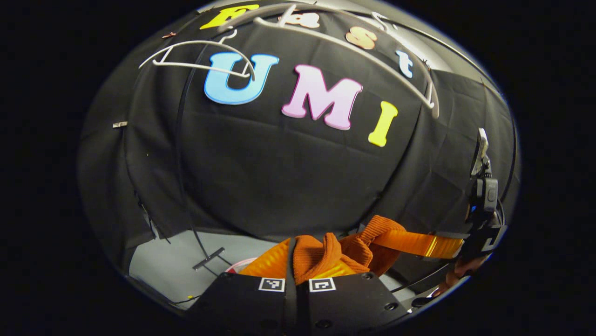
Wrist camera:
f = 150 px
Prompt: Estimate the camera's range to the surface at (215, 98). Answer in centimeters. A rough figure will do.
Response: 52 centimetres.

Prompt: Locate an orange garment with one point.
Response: (321, 259)

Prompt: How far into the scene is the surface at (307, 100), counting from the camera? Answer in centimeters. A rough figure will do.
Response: 61 centimetres.

